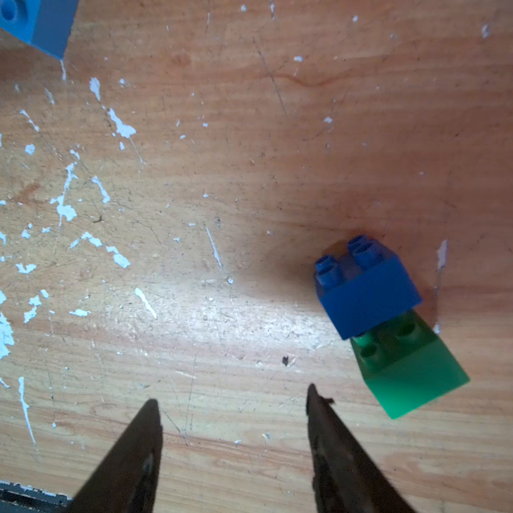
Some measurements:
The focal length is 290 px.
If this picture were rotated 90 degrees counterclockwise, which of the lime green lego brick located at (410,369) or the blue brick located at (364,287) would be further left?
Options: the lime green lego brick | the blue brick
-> the blue brick
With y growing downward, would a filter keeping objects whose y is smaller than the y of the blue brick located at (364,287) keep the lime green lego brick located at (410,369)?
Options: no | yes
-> no
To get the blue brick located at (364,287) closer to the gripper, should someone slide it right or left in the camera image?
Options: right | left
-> left
